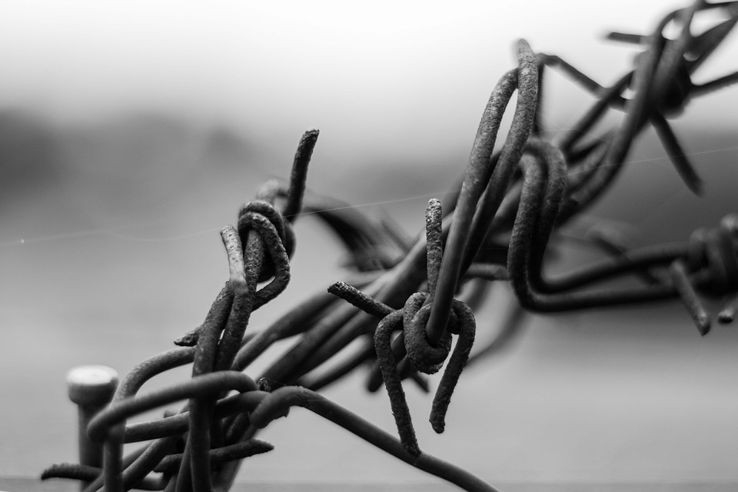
**Question:** Camera distance of the spot at pixel (643,101) (centimeters)? Just the number.
**Answer:** 19.5

**Question:** Can you tell me which is farther away, the twisted wire knot @ (258,223) or the spot at pixel (649,95)?
**Answer:** spot at pixel (649,95)

**Question:** So how far away from us is the white metal post cap in this picture (centimeters)? Just the number.
**Answer:** 19.3

**Question:** Next, the distance between the coiled wire knot @ (418,337) and the spot at pixel (438,281). I need it in centimeters. Just the number.
**Answer:** 0.9

**Question:** Compare the spot at pixel (705,280) with the spot at pixel (438,281): which one is closer to the camera?
**Answer:** spot at pixel (438,281)

**Question:** depth of the coiled wire knot @ (418,337)
I need it in centimeters. Just the number.
**Answer:** 15.4

**Question:** what's the real distance the white metal post cap @ (91,384) to the twisted wire knot @ (258,223)
I need it in centimeters. Just the number.
**Answer:** 5.8

